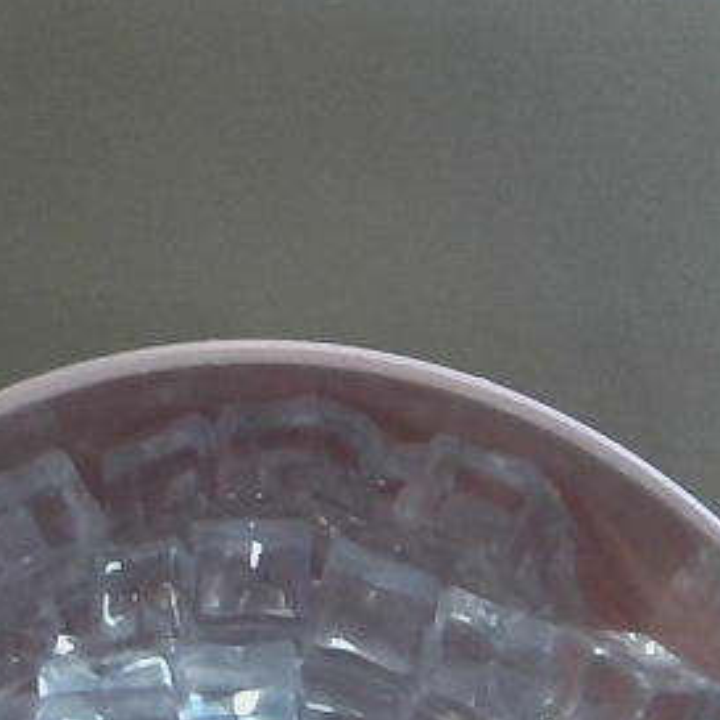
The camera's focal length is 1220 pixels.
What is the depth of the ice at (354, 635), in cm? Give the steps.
True span ~ 2.0 cm
Opposite edges: (311, 621), (416, 656)
Span in the image = sqrt((416 - 311)**2 + (656 - 621)**2) = 111 px
Depth = focal length * true span / span in the image = 1220 * 2.0 / 111 = 22.0 cm
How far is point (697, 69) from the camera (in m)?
0.282
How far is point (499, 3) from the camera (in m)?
0.284
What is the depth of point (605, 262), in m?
0.280
